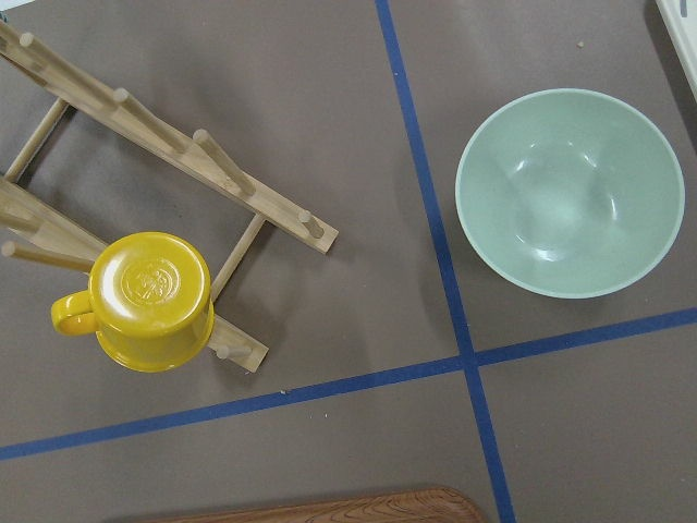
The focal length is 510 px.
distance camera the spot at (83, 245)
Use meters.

0.364m.

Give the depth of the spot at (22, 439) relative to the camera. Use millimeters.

398mm.

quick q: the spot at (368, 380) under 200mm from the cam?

Nope.

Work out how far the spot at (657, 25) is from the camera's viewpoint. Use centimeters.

37.6cm.

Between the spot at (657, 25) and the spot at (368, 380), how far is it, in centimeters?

34.1cm.

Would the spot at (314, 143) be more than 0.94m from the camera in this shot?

Nope.

